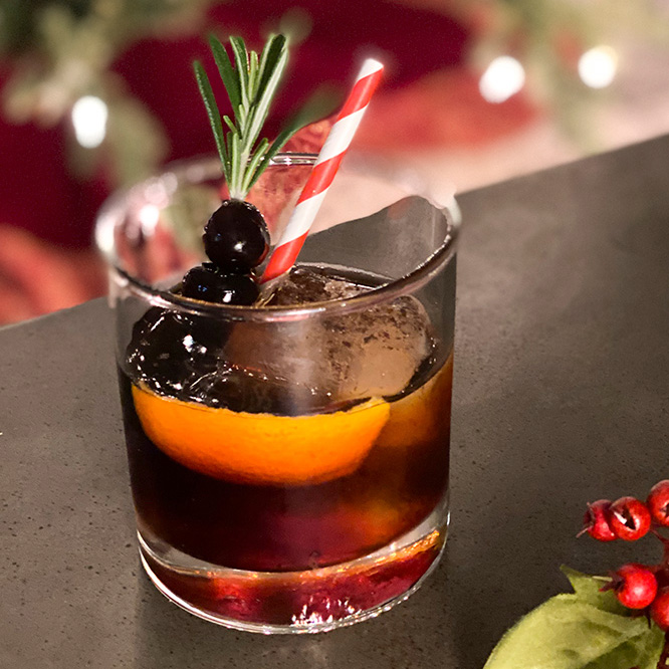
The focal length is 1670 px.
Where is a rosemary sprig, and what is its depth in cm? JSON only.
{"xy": [249, 107], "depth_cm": 42.4}
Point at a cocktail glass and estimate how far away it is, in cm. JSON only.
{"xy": [285, 399], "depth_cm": 38.5}
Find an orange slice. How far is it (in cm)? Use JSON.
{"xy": [261, 440], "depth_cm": 38.4}
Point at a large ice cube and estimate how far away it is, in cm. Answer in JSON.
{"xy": [335, 343], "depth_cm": 38.8}
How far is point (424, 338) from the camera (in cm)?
40.8
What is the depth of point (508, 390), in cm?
49.9
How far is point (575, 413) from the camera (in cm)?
48.7
